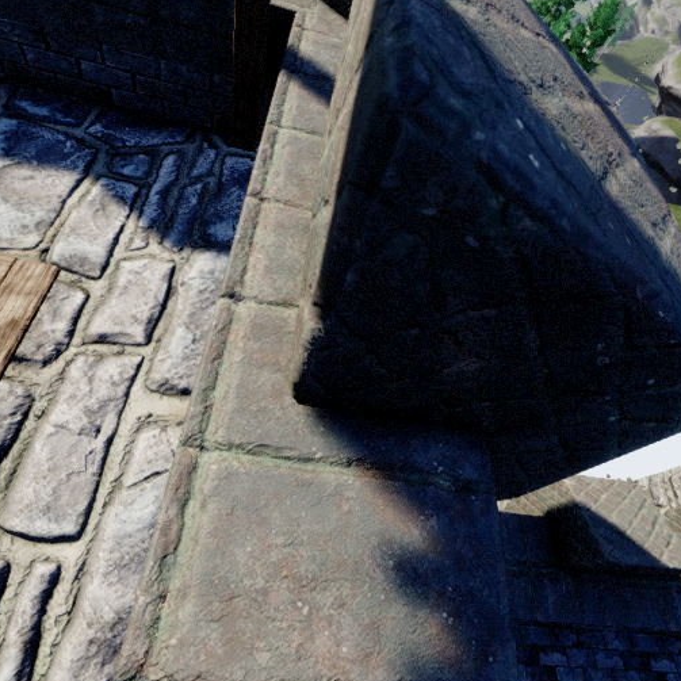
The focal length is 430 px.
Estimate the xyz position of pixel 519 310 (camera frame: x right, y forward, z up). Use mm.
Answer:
(363, 879, 62)

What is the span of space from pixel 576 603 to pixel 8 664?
672cm

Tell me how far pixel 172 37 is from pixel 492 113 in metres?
3.10

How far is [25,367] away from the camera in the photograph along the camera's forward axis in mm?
2215

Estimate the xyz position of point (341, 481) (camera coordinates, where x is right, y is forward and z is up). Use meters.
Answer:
(0.00, 1.25, -0.40)

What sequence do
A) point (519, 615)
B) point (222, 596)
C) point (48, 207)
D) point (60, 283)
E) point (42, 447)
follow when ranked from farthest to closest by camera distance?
point (519, 615)
point (48, 207)
point (60, 283)
point (42, 447)
point (222, 596)

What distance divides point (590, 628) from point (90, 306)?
9242 mm

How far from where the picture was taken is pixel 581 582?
20.3 ft

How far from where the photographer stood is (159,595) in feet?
3.36

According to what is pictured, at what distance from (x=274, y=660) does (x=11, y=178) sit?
3221 millimetres

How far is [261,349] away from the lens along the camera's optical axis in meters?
1.41

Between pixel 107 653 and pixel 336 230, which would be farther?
pixel 107 653

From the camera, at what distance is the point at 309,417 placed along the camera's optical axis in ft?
4.37

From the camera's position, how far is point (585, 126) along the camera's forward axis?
115 cm

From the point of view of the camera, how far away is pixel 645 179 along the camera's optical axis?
1.43 m

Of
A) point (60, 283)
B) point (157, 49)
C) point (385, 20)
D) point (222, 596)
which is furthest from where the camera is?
point (157, 49)

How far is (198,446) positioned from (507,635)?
967 mm

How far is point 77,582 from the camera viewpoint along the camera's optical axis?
1822mm

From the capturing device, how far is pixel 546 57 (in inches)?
48.8

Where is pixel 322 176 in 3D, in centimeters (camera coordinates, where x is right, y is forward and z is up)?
(-6, 146, 56)

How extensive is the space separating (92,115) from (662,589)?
9.08 m

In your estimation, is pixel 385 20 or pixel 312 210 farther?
pixel 312 210

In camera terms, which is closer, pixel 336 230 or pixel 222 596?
pixel 336 230
